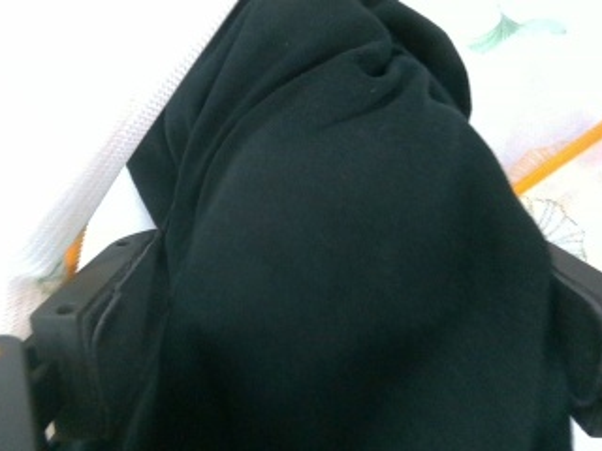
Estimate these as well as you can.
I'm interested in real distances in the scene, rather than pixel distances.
Prompt: Say how far the spot at x=269, y=359 is from the spot at x=497, y=42.
Response: 219 millimeters

Prompt: is the spot at x=533, y=117 more distant from the lens than the spot at x=269, y=359
Response: Yes

Prompt: Under 300 millimeters from the camera, the spot at x=495, y=138?
Response: Yes

Prompt: In three-dimensional space, how far apart are the spot at x=495, y=138 and the spot at x=587, y=121?
Response: 63 millimeters

Prompt: For this image, is the camera closer to the spot at x=497, y=42 or not, when compared with the spot at x=275, y=427?
Response: No

